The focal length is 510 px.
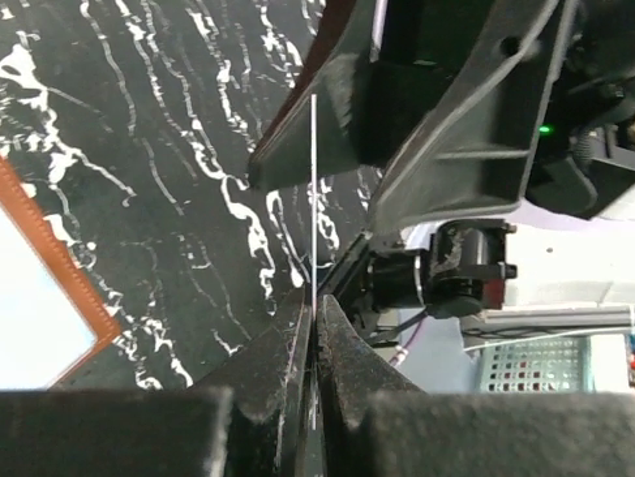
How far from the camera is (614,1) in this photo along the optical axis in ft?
0.69

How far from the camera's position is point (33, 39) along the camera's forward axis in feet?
0.85

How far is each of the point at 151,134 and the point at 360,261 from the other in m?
0.27

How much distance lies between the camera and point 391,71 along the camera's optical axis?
8.99 inches

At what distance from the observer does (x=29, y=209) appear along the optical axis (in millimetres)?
226

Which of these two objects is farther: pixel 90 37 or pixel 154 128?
pixel 154 128

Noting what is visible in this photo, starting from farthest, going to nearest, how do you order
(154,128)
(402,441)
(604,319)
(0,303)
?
(604,319) > (154,128) > (0,303) > (402,441)

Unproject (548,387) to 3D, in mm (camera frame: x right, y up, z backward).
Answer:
(354, -229, -776)

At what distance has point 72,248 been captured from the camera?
0.26 meters

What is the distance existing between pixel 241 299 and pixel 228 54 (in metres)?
0.19

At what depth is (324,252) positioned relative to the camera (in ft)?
1.58

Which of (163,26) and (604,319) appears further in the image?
(604,319)

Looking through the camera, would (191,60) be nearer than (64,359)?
No

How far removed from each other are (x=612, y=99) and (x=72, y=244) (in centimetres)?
26.9

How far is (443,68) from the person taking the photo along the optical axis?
213 millimetres

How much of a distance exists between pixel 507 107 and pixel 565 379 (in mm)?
704

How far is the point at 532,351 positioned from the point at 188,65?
0.72 m

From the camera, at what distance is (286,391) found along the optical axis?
78 millimetres

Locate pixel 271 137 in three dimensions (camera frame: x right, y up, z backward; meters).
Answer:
(-0.017, 0.038, -0.193)

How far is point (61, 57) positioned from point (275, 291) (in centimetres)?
22.1

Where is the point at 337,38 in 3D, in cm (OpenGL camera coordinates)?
(0.8, 8.2, -20.9)

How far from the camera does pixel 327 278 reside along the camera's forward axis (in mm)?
485

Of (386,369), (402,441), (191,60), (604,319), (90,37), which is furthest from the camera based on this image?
(604,319)
